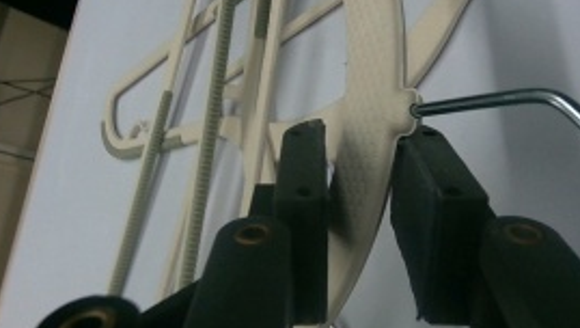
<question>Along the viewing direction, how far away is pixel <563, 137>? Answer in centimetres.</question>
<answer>11.9 cm.</answer>
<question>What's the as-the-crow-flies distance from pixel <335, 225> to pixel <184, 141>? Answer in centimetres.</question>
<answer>17.8 cm.</answer>
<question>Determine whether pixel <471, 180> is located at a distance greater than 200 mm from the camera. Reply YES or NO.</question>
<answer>NO.</answer>
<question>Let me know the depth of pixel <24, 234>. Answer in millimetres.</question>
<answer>423 mm.</answer>
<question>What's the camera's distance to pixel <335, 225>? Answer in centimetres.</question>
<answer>9.9 cm.</answer>
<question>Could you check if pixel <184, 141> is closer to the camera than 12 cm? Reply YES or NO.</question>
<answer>NO.</answer>
